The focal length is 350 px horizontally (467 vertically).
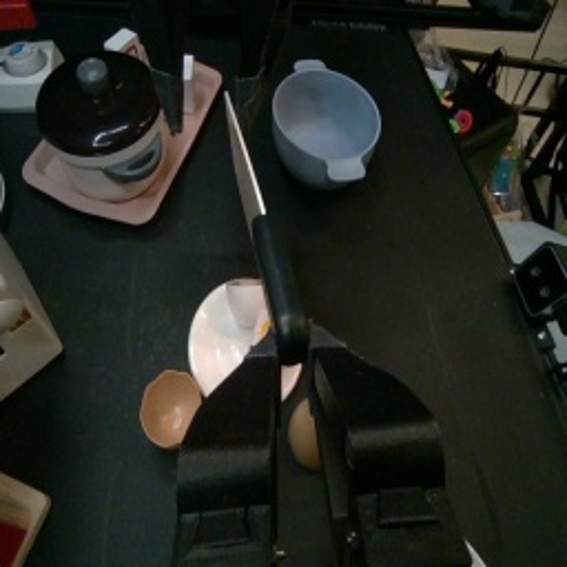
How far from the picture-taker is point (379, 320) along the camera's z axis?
33.2 centimetres

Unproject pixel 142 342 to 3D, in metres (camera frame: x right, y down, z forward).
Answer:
(-0.123, 0.037, 0.301)

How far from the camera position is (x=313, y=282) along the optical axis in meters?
0.343

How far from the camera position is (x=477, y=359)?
326 mm

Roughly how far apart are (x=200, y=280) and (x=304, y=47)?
12.93 inches

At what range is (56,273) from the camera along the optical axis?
1.044ft

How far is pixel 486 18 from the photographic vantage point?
54.8cm

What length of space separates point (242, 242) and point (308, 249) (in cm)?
6.8

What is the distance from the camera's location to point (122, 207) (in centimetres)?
34.5

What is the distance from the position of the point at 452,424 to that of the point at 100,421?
29.1 centimetres

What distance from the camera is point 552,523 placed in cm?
27.4

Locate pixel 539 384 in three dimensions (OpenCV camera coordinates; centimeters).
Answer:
(23.9, 6.9, 32.3)

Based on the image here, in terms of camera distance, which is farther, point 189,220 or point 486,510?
point 189,220

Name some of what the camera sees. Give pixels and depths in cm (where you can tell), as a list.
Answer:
- tray [138,209]: 34.6 cm
- blue bowl [326,122]: 41.8 cm
- black handle [271,277]

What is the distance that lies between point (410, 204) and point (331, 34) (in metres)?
0.264

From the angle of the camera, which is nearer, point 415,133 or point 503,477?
point 503,477

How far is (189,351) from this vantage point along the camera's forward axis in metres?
0.299

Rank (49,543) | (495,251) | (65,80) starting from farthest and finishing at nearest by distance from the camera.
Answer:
(495,251)
(65,80)
(49,543)
